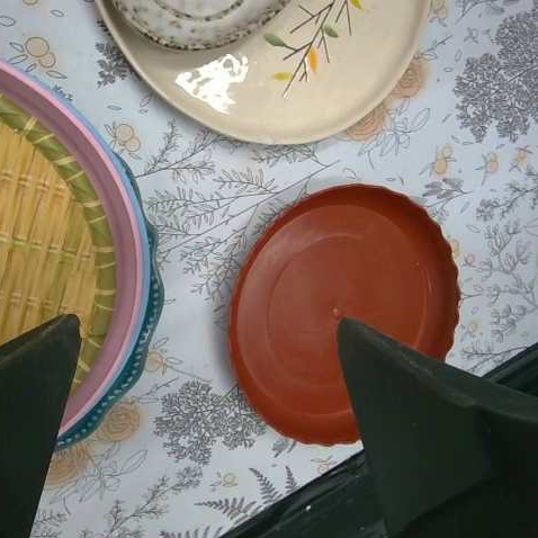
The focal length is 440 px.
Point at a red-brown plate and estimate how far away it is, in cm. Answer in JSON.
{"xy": [357, 252], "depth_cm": 30.1}
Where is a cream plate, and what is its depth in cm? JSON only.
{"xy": [302, 79], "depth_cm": 26.2}
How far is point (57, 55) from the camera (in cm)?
22.9
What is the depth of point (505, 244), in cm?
34.0
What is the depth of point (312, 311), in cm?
29.8
